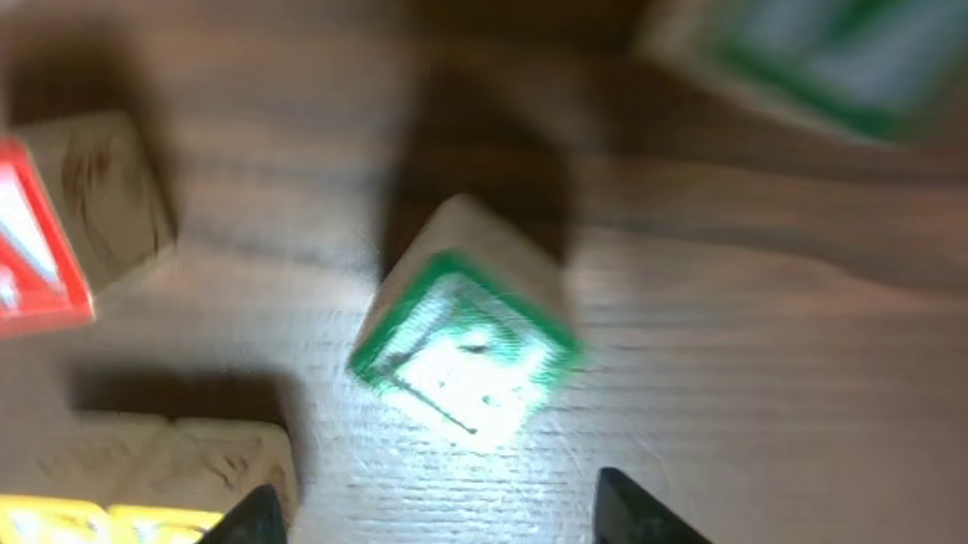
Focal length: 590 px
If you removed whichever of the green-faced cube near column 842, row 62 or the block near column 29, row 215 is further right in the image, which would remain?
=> the block
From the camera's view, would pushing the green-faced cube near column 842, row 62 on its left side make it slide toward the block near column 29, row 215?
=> no
